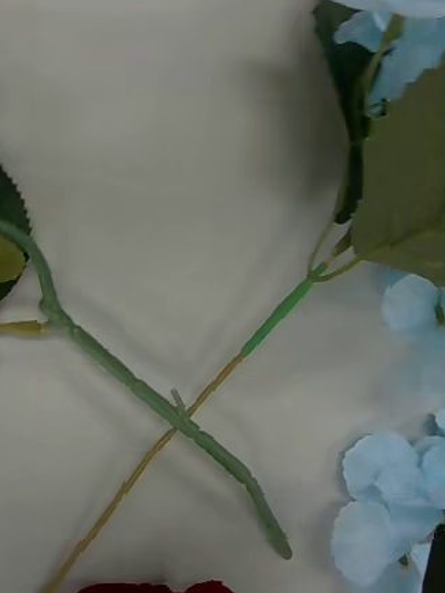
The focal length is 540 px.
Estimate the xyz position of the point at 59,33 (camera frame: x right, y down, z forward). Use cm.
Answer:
(-5.8, -9.3, 18.4)

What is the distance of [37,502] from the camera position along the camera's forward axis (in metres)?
0.208

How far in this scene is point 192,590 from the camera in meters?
0.223

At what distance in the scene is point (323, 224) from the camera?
24.2 centimetres

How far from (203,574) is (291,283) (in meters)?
0.136

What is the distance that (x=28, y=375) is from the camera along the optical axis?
19.9 centimetres

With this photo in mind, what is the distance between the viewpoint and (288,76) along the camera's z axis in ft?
0.734

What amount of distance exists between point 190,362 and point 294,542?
10.8 centimetres

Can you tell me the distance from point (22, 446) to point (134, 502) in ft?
0.176

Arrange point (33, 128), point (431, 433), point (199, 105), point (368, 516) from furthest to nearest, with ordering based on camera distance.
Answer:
point (431, 433) > point (368, 516) > point (199, 105) > point (33, 128)

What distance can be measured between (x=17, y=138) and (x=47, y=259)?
4.4 centimetres

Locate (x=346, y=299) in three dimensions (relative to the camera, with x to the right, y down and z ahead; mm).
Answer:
(57, 1, 253)

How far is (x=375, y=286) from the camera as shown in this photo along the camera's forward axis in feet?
0.850

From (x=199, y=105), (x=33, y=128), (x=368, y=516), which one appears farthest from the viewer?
(x=368, y=516)

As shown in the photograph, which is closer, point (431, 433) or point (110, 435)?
point (110, 435)

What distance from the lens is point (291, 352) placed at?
0.246 meters

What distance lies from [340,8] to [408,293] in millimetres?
133

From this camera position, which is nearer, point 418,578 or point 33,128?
point 33,128

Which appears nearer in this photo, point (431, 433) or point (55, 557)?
point (55, 557)

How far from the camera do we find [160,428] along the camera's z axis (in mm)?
225

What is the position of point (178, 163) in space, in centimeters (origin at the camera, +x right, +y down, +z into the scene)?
(-1.7, -5.2, 21.0)

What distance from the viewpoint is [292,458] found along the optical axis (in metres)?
0.255
